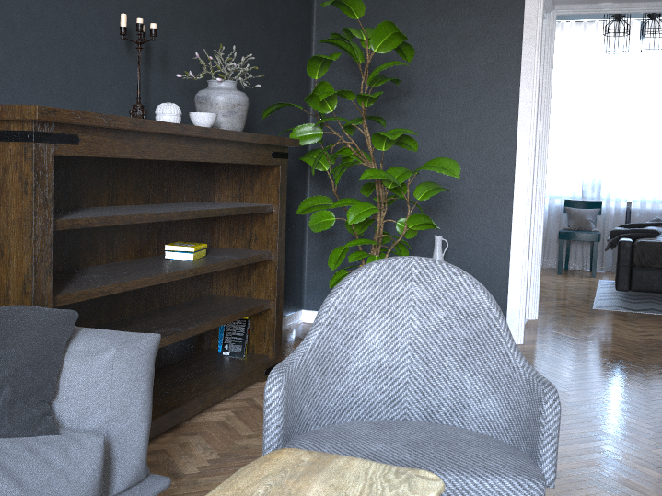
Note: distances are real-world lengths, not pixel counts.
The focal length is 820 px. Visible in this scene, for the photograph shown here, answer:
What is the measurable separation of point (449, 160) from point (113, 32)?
5.28 feet

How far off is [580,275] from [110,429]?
7507 millimetres

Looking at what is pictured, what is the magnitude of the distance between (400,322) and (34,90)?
1656mm

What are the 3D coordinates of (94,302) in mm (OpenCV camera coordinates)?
(-935, 215, 3229)

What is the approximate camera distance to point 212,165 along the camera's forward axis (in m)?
4.08

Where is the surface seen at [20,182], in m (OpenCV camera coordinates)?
(-0.88, -0.18, 2.31)

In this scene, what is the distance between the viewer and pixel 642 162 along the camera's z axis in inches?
353

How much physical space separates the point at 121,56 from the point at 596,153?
6.93 m

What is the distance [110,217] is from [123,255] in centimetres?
72

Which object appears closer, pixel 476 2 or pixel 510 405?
pixel 510 405

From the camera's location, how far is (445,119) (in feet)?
16.7

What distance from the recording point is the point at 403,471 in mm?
1312

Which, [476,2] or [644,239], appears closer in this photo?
[476,2]

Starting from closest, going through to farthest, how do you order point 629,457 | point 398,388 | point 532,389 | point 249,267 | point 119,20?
point 532,389
point 398,388
point 629,457
point 119,20
point 249,267

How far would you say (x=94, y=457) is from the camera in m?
1.79

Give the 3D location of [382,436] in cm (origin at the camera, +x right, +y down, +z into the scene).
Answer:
(12, 44, 188)

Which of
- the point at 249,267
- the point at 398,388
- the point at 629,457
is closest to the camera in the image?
the point at 398,388

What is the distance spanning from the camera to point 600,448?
3.13 meters

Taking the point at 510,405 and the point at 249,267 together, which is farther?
the point at 249,267

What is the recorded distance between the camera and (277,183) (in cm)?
394

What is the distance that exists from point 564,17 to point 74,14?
7.46m

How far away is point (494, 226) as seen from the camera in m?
5.05

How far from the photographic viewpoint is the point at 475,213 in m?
5.08
